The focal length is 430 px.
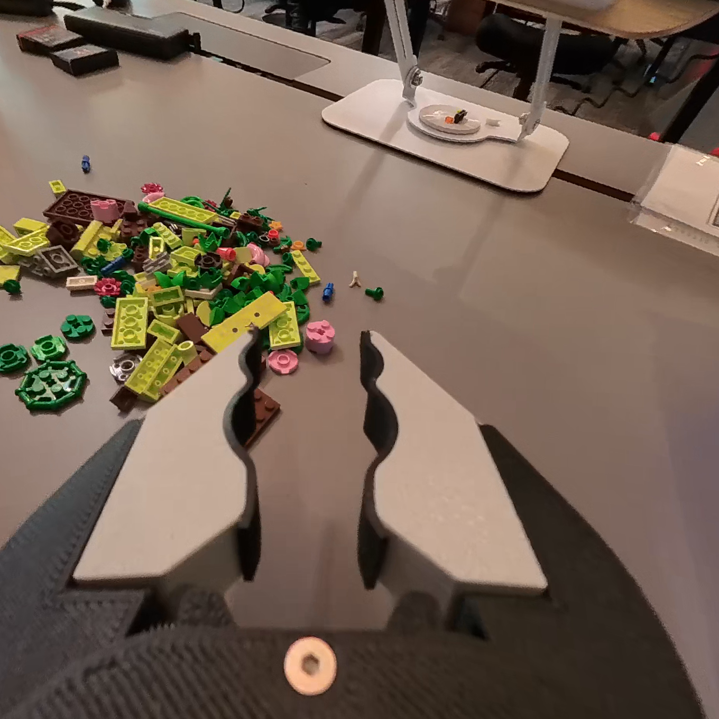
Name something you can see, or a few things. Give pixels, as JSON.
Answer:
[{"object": "brown plate", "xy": [261, 411]}]

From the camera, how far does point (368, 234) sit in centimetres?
31.5

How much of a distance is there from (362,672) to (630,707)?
0.104 ft

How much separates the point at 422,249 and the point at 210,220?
0.485ft

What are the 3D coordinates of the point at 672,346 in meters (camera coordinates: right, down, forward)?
(0.189, -0.006, 0.290)

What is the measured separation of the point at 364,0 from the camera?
6.088ft

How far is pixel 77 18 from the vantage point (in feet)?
1.49

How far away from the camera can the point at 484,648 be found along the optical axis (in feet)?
0.17

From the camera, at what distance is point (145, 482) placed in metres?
0.07

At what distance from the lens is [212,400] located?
0.10 metres

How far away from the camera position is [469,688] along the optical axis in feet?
0.16

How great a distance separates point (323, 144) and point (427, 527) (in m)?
0.40

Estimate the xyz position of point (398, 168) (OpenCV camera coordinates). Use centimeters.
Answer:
(2.9, -16.7, 38.8)

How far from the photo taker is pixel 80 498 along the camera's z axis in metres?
0.07
